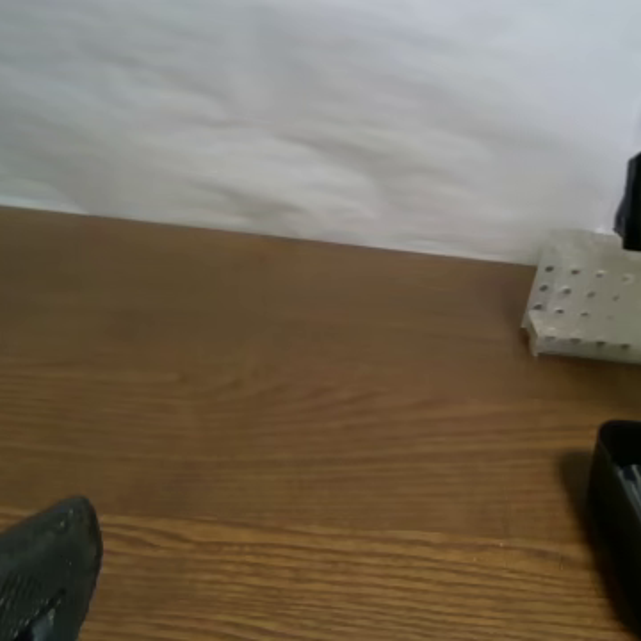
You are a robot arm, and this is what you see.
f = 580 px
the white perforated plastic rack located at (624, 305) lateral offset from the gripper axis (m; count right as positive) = 0.19
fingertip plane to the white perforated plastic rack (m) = 0.36
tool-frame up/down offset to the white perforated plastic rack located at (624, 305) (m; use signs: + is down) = 0.12
